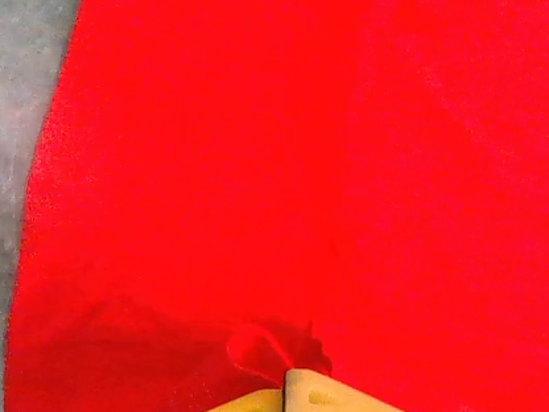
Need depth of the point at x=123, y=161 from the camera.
roughly 0.212 m
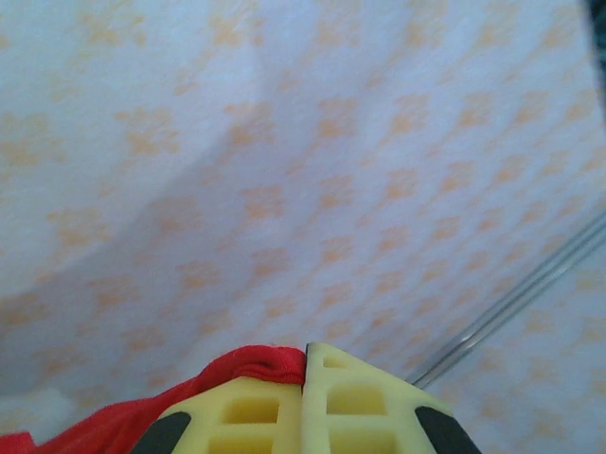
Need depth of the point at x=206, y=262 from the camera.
roughly 0.447 m
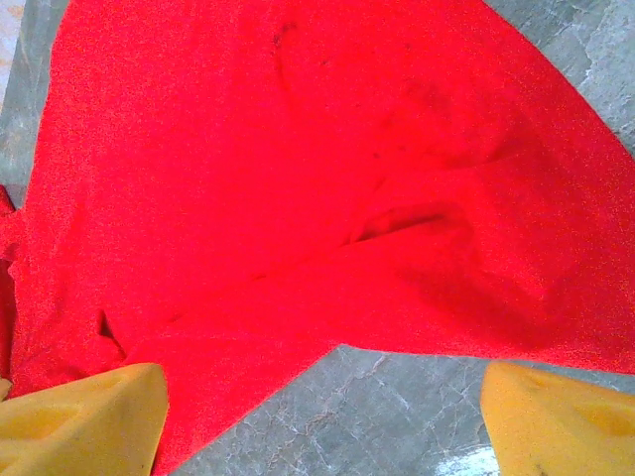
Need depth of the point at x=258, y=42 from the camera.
roughly 0.212 m
